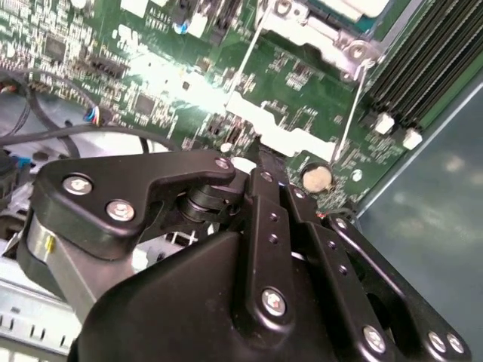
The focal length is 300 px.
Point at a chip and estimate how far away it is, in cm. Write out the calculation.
Location: (145, 105)
Edges: (135, 102), (153, 108)
Size in pixels = sqrt((153 - 135)^2 + (108 - 102)^2) = 19 px
Physical size: about 1.2 cm
Depth = focal length * physical size / size in pixels = 300 * 1.2 / 19 = 18.9 cm
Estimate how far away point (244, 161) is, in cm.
14.7
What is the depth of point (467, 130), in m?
0.159
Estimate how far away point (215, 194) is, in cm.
10.9
